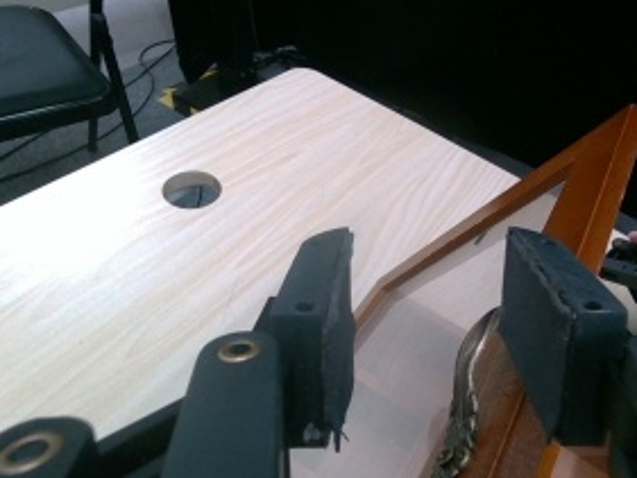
The actual distance between the surface at (232,105) and the surface at (155,449) is close to 20.4 inches.
The distance from the camera to the surface at (624,340) is 2.7 inches.
Of the surface at (168,180) and the surface at (363,21), nearest the camera position is the surface at (168,180).
